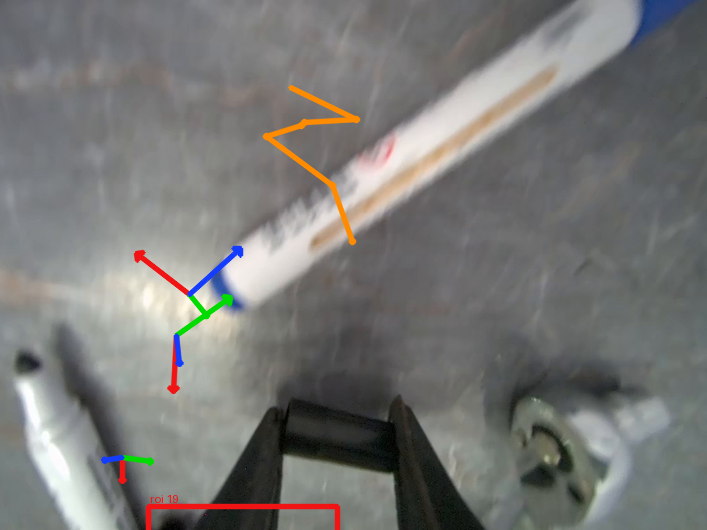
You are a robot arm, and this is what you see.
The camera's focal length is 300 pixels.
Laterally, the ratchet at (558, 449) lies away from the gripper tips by 6 cm right.
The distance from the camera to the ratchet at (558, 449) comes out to 8 cm.
